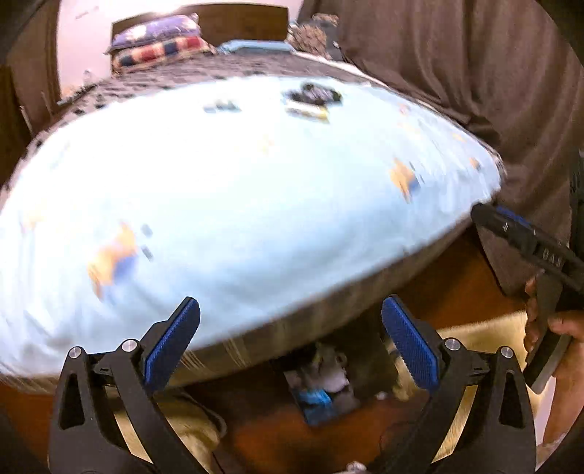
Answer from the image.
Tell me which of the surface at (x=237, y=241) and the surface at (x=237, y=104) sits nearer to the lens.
the surface at (x=237, y=241)
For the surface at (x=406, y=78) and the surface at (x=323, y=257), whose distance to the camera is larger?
the surface at (x=406, y=78)
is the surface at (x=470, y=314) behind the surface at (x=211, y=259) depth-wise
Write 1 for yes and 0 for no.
1
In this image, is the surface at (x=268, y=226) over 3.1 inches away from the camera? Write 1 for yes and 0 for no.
1
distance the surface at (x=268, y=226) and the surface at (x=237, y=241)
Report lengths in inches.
approximately 1.0 inches
